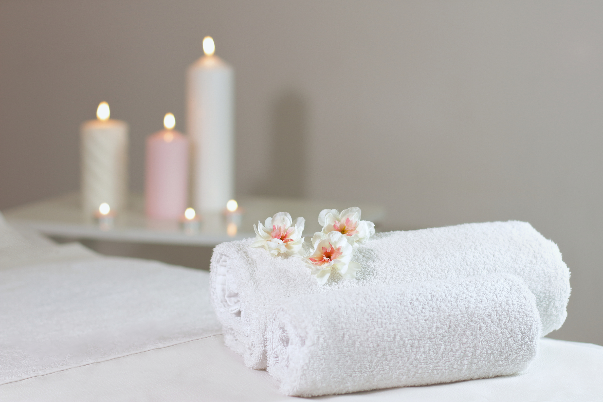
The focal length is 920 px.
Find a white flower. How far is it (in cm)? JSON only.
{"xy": [331, 257], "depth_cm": 85.1}
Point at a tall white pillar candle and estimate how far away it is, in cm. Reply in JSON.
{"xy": [211, 129], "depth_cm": 141.8}
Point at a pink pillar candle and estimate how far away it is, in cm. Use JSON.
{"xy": [166, 172], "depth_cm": 139.5}
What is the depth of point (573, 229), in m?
1.421
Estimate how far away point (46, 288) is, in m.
1.028
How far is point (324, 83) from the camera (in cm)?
156.6
